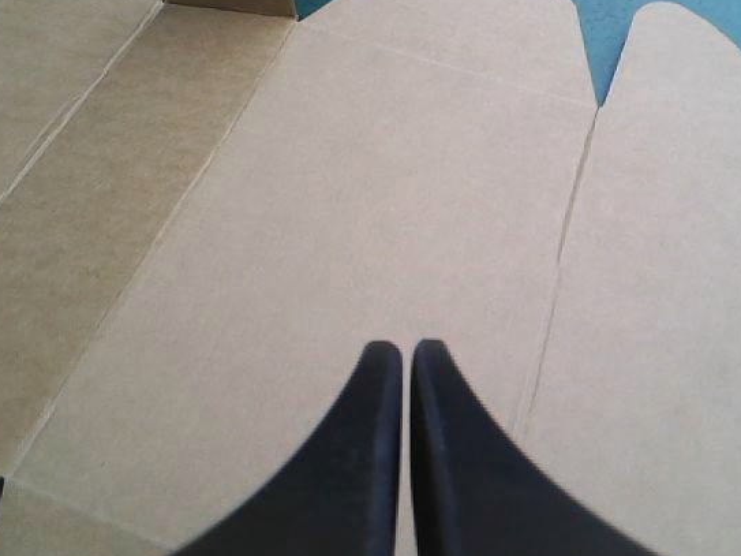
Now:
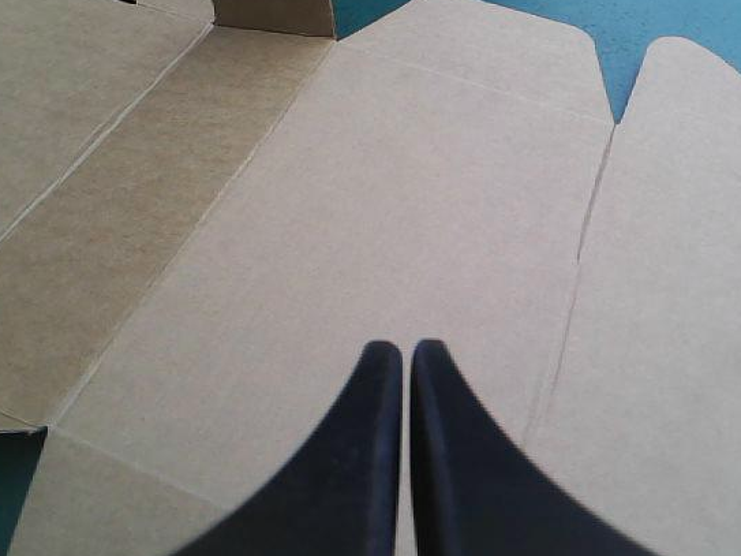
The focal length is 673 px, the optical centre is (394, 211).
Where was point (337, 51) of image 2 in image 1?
[299, 33]
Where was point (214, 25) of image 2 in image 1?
[164, 2]
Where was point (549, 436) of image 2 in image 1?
hidden
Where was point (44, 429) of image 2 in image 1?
[0, 480]
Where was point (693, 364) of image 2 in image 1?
[677, 376]
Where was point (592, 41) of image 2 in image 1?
[575, 8]
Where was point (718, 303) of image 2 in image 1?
[704, 307]
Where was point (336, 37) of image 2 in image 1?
[297, 17]
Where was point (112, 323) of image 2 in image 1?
[67, 357]
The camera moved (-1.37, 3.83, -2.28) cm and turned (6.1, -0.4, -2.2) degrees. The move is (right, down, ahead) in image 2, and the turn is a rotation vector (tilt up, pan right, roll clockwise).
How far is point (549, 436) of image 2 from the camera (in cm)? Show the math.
Same point in image 1: hidden, so can't triangulate
Depth ≈ 28.5 cm
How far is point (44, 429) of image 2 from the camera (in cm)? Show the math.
Same point in image 1: (0, 480)
Lens distortion: small
With the camera's turn undone = (0, 480) rotated by (-6.1, 0.4, 2.2) degrees = (-25, 549)
Disparity in y = 549 − 429 = 120 px
Pixels from centre = 549 − 211 = 338 px
Depth = (focal length × move down − pixels from centre × move ahead) / disparity = (673 × 3.83 − 338 × (-2.28)) / 120 = (2577.59 − (-770.64)) / 120 = 3348.23 / 120 = 27.9 cm
